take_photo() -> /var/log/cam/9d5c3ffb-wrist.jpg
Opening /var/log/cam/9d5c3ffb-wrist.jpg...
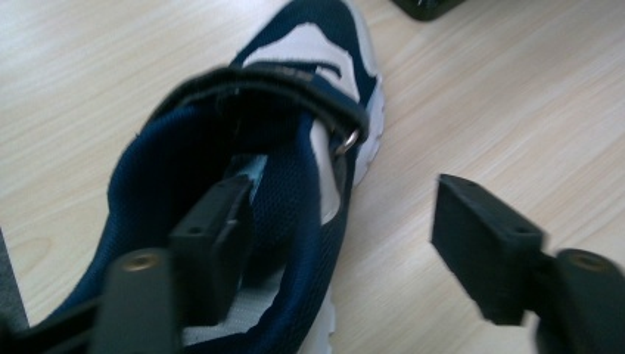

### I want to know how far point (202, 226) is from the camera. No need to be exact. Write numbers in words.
Seven centimetres.

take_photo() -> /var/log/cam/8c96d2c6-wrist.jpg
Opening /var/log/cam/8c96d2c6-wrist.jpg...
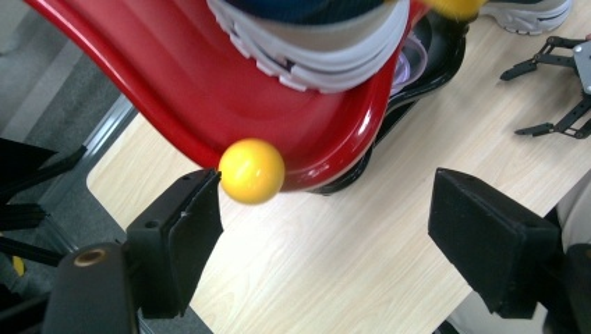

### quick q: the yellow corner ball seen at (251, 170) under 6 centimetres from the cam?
No.

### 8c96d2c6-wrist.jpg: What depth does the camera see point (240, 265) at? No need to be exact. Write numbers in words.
Forty-nine centimetres.

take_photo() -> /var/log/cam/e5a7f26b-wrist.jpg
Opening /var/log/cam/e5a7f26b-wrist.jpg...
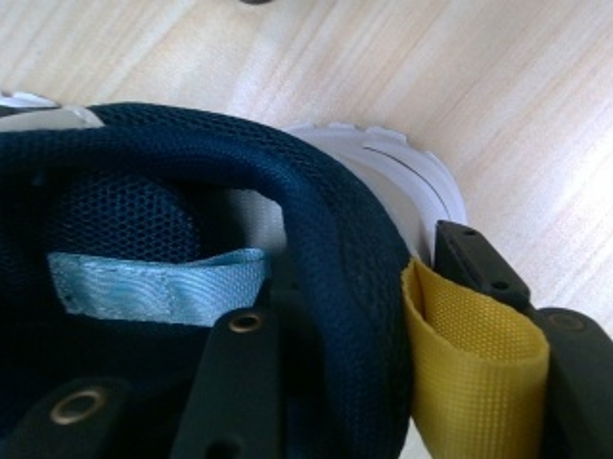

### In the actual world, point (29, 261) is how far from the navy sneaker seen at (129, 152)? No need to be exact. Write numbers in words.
Four centimetres.

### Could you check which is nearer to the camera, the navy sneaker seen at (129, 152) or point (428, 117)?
The navy sneaker seen at (129, 152).

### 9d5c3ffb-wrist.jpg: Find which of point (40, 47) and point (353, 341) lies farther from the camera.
Point (40, 47).

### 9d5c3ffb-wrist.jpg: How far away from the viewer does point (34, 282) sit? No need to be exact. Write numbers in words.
Eighteen centimetres.

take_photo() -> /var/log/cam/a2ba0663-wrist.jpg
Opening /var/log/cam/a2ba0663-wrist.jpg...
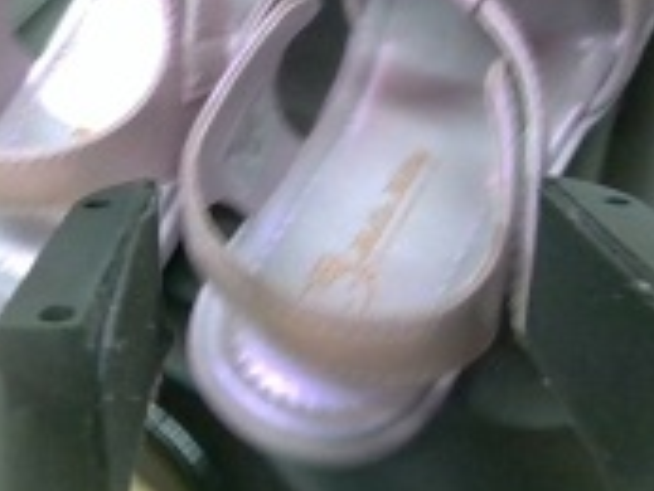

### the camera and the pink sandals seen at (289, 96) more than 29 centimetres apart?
No.

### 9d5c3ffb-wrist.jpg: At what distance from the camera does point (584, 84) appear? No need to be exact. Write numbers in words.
Twenty centimetres.

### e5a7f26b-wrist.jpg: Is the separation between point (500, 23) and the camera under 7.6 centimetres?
No.

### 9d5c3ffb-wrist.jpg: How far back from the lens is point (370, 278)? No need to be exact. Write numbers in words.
Seventeen centimetres.

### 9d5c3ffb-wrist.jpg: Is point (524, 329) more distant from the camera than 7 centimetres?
Yes.

